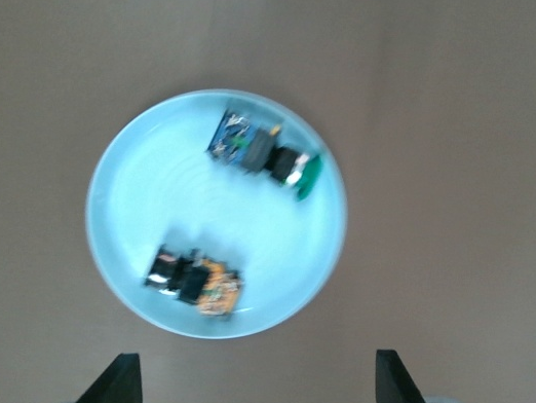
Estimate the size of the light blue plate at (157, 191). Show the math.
True size ≈ 18.7 cm
Opposite edges: (86, 213), (345, 213)
Apparent size = 345 − 86 = 259 px
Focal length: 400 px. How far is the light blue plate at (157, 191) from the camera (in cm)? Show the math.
Distance from the camera = focal length × true size / apparent size = 400 × 18.7 / 259 = 28.9 cm
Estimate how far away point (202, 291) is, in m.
0.29
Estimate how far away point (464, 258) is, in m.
0.34
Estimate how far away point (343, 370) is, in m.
0.35
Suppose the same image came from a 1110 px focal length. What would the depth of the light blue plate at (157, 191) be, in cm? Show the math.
Distance from the camera = focal length × true size / apparent size = 1110 × 18.7 / 259 = 80.1 cm
